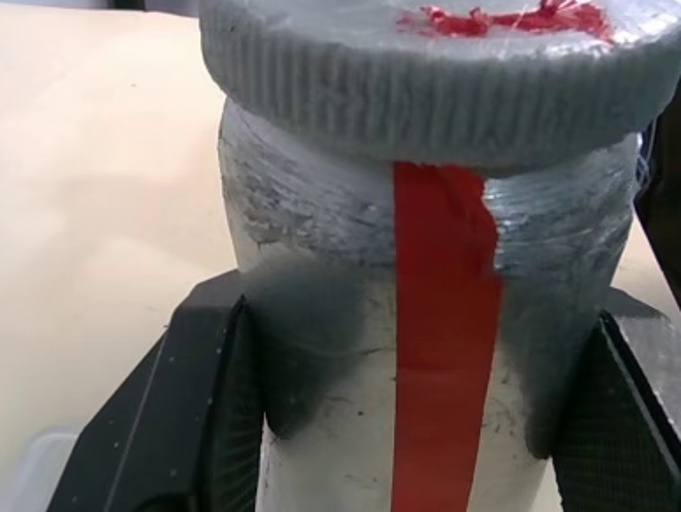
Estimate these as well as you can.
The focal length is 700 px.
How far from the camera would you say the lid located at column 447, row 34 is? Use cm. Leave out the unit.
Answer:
5.6
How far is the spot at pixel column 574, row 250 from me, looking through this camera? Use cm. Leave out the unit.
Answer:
6.4
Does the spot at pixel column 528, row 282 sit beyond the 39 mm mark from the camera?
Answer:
yep
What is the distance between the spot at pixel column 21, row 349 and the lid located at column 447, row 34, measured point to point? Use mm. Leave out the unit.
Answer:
267
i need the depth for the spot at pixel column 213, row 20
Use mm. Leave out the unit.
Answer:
62
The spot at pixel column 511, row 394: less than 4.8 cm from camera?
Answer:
nope
